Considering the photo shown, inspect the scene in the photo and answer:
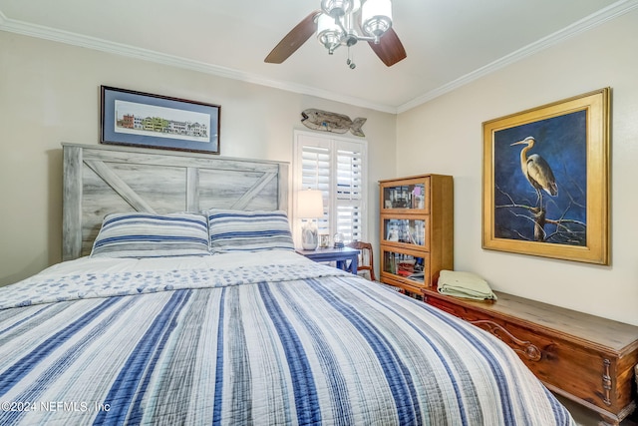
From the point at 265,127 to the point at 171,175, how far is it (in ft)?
3.47

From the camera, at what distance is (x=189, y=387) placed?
0.55 meters

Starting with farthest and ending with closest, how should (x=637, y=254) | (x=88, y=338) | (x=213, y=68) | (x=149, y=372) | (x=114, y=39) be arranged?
1. (x=213, y=68)
2. (x=114, y=39)
3. (x=637, y=254)
4. (x=88, y=338)
5. (x=149, y=372)

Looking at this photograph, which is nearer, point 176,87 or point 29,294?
point 29,294

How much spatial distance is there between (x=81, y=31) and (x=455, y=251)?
3890 mm

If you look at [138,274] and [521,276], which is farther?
[521,276]

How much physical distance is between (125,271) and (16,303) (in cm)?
49

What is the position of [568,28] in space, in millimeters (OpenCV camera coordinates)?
(1857, -1372, 2047)

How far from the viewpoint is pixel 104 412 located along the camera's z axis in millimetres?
493

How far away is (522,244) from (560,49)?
1.56 meters

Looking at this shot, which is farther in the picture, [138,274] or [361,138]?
[361,138]

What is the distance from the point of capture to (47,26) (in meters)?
2.11

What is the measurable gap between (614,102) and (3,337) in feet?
10.6

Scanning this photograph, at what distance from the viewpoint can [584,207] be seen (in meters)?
1.97

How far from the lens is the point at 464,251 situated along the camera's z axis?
2.86m

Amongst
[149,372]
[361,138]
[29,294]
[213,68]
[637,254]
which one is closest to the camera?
[149,372]

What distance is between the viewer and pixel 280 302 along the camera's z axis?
1043 millimetres

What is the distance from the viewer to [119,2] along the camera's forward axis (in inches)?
73.4

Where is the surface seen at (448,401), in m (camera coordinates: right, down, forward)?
(0.32, 0.47, 0.68)

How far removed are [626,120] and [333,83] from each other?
92.4 inches

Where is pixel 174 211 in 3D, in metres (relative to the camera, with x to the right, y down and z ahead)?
(-1.30, -0.02, 2.48)

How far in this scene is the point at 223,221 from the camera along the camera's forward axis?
7.56ft

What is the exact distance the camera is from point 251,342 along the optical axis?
0.72 meters
